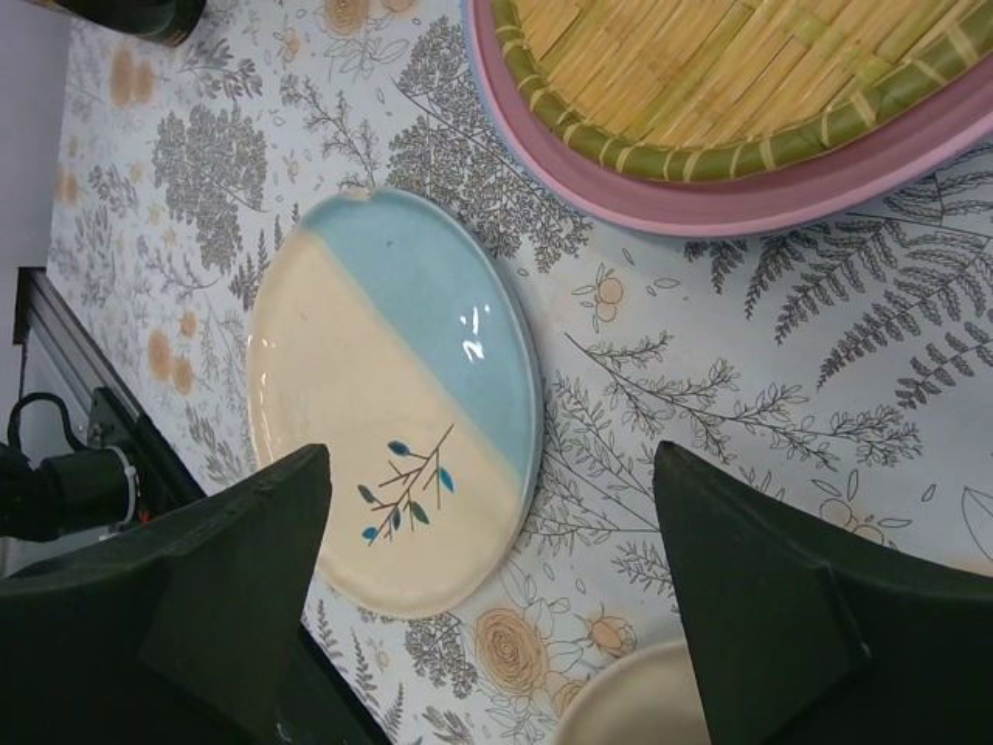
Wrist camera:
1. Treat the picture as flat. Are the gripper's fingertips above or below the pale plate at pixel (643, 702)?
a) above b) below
a
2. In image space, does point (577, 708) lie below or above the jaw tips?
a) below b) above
a
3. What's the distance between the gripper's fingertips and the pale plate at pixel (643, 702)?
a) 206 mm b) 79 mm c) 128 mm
c
